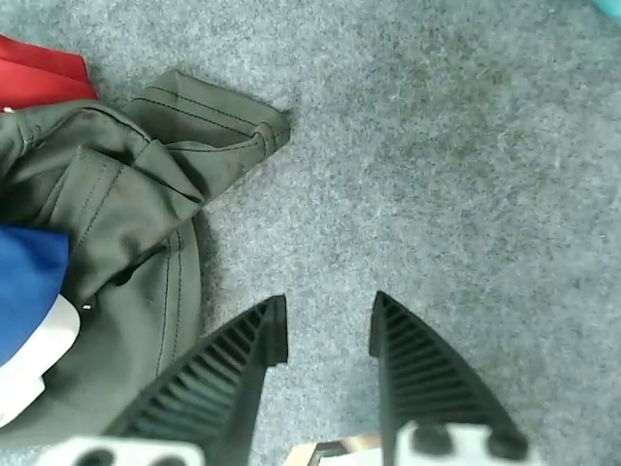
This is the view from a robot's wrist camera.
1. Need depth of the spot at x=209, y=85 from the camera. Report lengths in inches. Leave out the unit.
8.6
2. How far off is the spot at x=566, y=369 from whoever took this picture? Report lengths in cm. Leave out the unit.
24.1
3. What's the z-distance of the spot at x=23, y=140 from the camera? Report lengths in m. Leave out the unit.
0.176
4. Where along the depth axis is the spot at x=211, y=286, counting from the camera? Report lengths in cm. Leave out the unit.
24.5
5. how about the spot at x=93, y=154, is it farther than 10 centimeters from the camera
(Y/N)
Y
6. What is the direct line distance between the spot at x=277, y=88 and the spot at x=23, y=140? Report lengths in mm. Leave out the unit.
117
